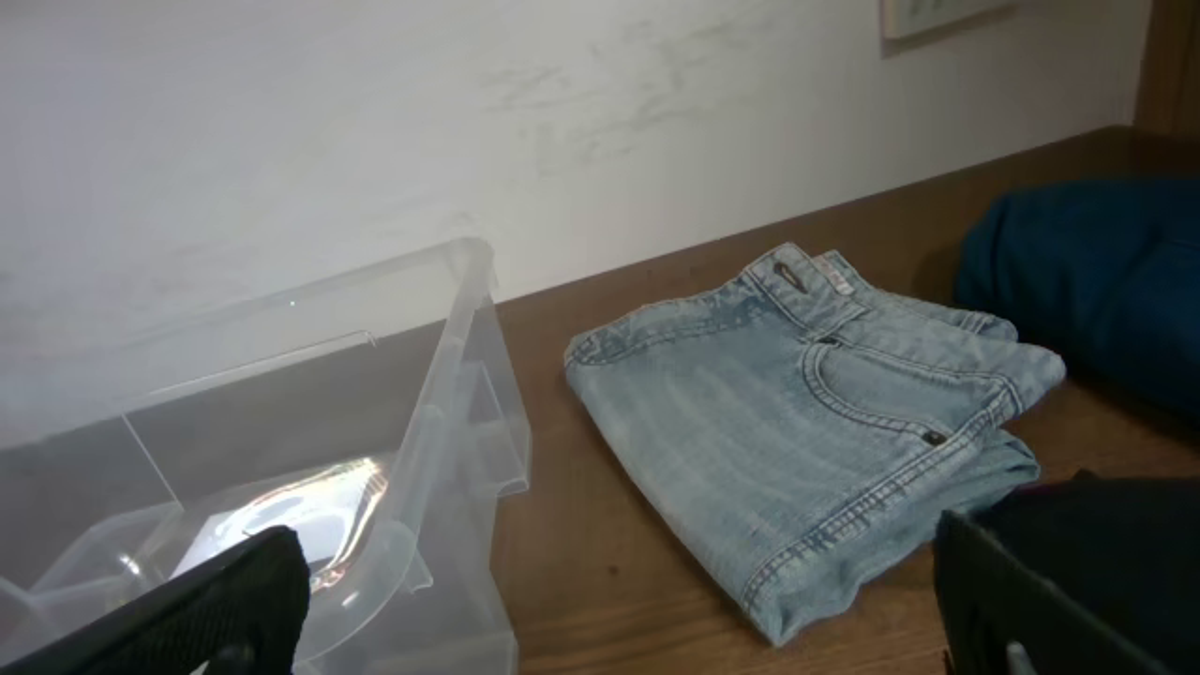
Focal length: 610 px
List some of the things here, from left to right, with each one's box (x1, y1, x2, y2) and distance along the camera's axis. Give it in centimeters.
- clear plastic box: [0, 240, 531, 673], 44.0 cm
- folded light blue jeans: [566, 244, 1065, 645], 31.5 cm
- dark blue cloth: [954, 180, 1200, 424], 32.0 cm

